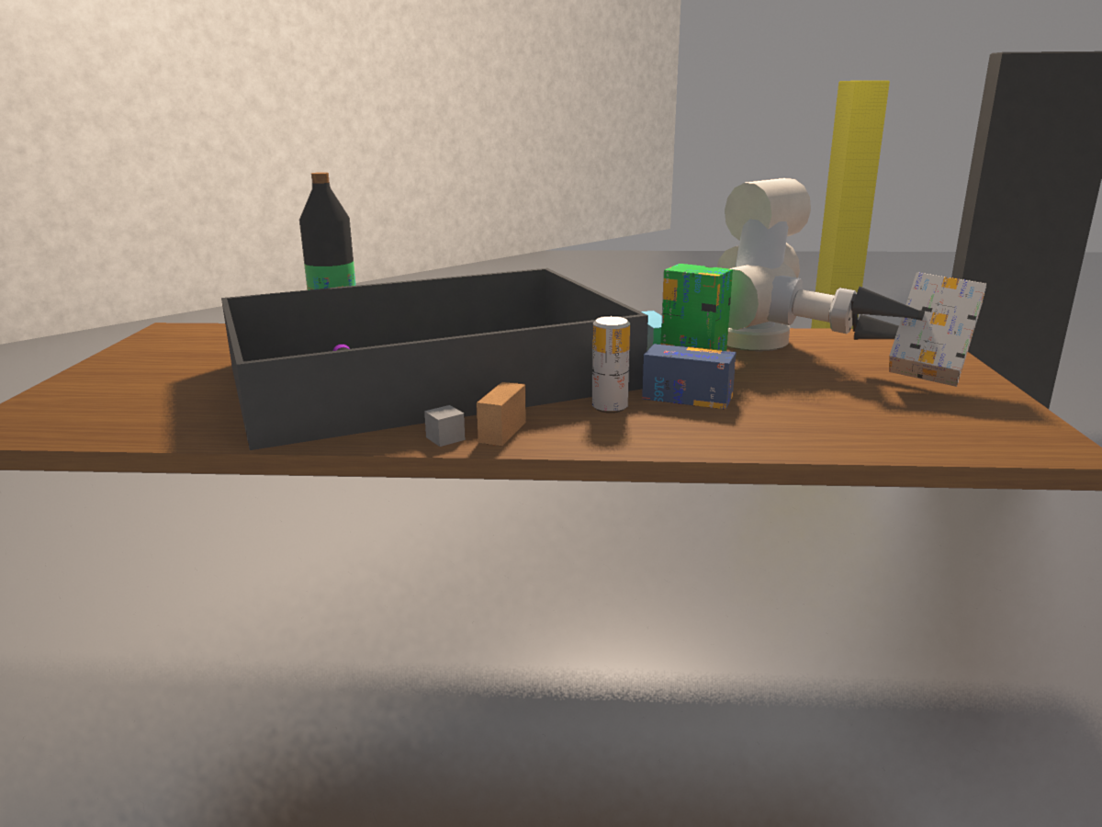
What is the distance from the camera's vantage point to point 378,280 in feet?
16.270

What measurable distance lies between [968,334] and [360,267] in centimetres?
413.5

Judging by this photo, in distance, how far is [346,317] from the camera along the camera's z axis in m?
1.484

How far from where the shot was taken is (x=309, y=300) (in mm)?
1448

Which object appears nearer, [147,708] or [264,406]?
[264,406]

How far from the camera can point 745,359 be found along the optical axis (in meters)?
1.454

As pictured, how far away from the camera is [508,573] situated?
194.3cm

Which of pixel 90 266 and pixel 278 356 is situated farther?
pixel 90 266

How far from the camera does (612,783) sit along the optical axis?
53.32 inches

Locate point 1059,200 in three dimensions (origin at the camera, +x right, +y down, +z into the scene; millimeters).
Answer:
(1429, -598, 2321)

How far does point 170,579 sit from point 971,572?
1.877 m

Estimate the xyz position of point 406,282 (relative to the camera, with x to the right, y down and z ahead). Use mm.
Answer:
(-264, -239, 1506)

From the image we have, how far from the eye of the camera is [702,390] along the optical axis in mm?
1230

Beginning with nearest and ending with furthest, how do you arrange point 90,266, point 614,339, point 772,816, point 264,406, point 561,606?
point 264,406
point 614,339
point 772,816
point 561,606
point 90,266

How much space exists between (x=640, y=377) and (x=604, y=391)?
0.123 metres

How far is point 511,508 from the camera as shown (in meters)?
2.246

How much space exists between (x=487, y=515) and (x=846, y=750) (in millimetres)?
1085

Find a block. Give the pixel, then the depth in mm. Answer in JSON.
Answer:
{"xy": [444, 425], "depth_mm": 1101}
